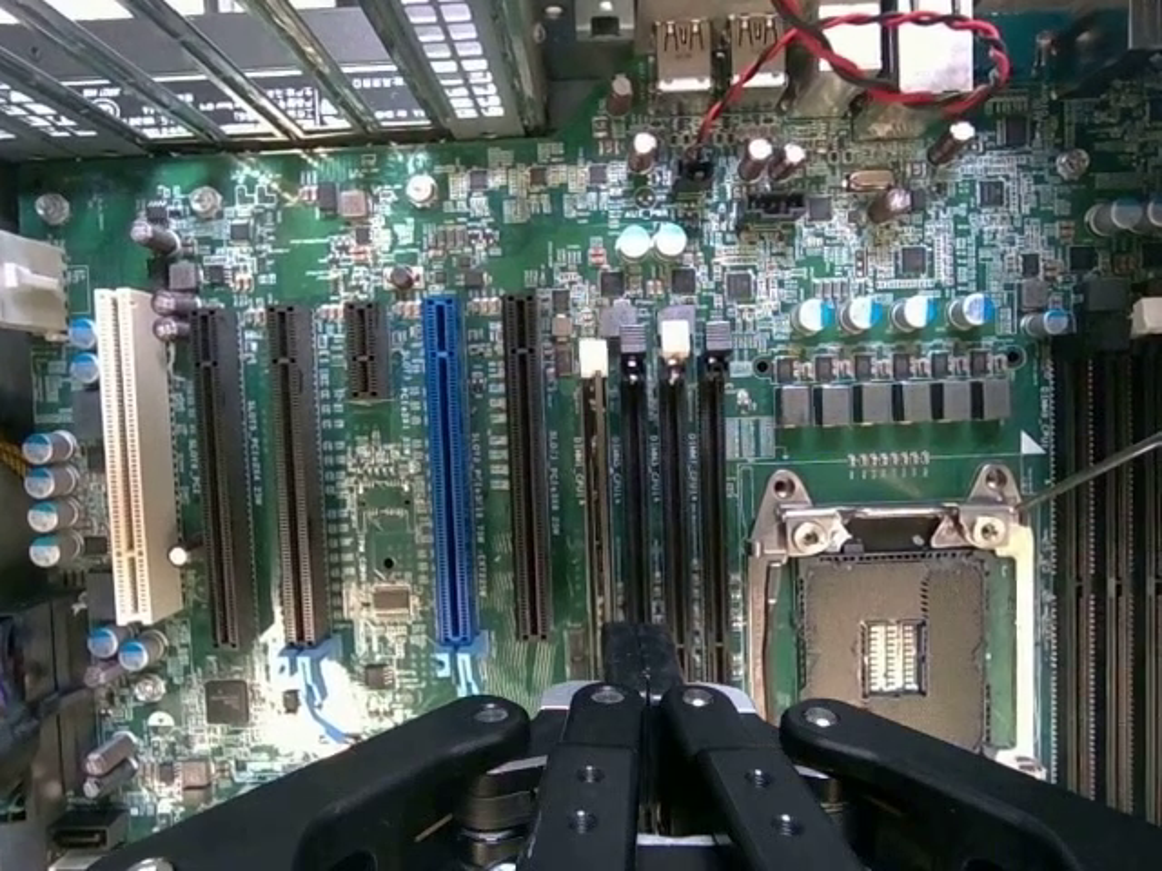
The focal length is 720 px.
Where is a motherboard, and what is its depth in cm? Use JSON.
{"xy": [402, 416], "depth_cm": 19.4}
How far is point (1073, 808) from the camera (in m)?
0.079
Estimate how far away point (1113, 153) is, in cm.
18.7
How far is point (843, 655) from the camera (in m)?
0.193
